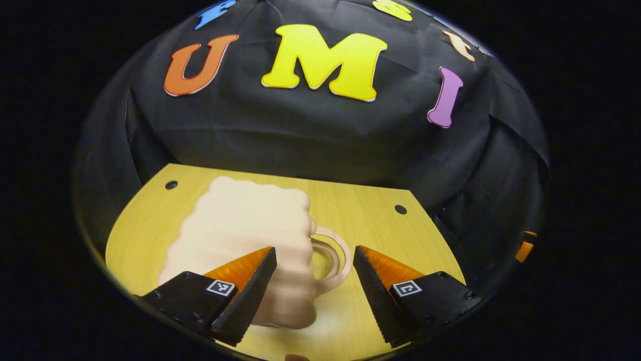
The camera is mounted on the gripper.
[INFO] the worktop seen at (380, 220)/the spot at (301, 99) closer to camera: the spot at (301, 99)
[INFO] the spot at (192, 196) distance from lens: 0.360 m
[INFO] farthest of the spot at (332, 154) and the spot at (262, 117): the spot at (332, 154)
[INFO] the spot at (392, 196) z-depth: 0.570 m
